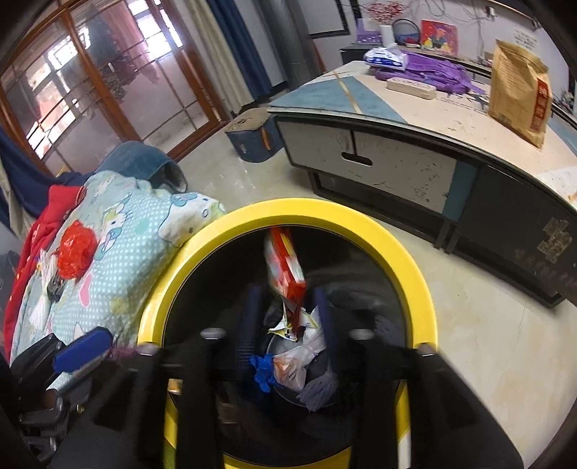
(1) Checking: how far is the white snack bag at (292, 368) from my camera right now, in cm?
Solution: The camera is 31.1 cm from the white snack bag at (292, 368).
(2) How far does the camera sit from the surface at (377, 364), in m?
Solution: Somewhere near 0.062 m.
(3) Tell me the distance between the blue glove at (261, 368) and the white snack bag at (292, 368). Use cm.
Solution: Close to 5.2 cm.
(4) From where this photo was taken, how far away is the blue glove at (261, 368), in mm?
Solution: I'd estimate 320 mm.
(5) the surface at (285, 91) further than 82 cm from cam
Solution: yes
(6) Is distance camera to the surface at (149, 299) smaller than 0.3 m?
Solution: yes
